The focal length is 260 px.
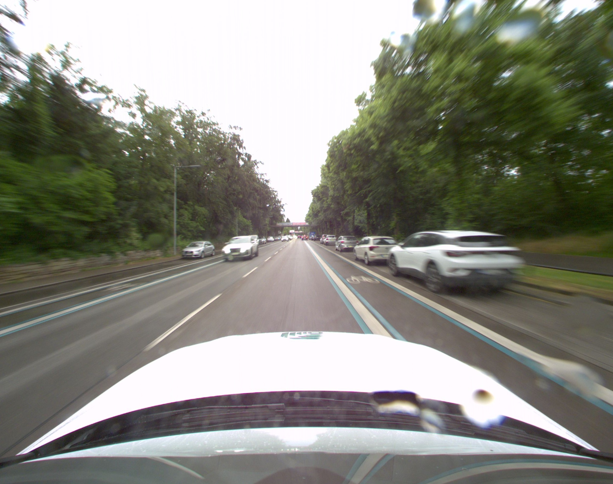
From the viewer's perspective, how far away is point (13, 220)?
10.5m

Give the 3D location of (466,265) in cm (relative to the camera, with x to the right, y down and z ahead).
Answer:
(370, 53, 612)

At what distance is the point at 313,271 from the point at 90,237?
15222 mm

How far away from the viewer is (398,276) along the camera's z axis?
927 centimetres

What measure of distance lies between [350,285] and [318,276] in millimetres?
1882

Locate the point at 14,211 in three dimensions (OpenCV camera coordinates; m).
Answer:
(-10.90, -1.13, 9.21)

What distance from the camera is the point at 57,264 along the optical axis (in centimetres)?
1232

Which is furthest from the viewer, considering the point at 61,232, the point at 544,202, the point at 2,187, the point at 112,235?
the point at 112,235

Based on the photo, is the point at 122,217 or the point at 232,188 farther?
the point at 232,188

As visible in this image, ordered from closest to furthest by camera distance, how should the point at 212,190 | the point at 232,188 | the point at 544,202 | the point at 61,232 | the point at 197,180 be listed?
1. the point at 61,232
2. the point at 544,202
3. the point at 197,180
4. the point at 212,190
5. the point at 232,188

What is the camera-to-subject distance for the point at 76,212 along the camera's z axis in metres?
14.3

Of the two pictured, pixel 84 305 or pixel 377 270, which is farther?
pixel 377 270

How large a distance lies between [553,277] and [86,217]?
18.3 meters

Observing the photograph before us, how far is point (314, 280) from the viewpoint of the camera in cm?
874

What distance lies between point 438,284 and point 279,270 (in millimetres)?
6331

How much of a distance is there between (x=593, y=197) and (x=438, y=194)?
12.4 m

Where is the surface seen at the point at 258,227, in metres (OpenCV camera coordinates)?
(-11.92, -3.66, 63.29)

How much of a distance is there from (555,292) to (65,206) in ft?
60.9

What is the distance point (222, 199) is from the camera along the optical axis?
112ft

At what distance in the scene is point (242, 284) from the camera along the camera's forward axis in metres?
8.07

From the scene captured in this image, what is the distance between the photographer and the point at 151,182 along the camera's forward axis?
19.9 m

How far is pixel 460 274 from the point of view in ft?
20.1
